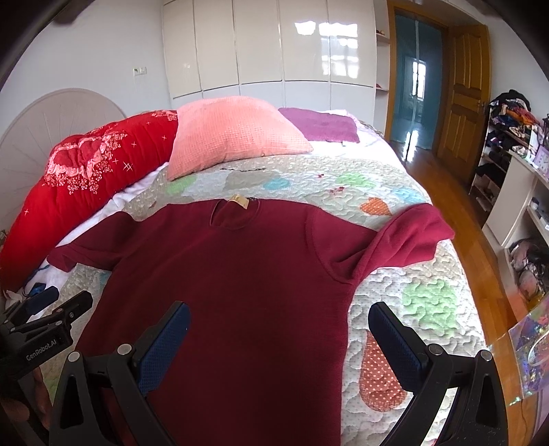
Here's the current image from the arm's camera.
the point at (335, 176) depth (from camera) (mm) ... 456
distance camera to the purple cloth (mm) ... 719
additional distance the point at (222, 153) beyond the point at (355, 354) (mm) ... 332
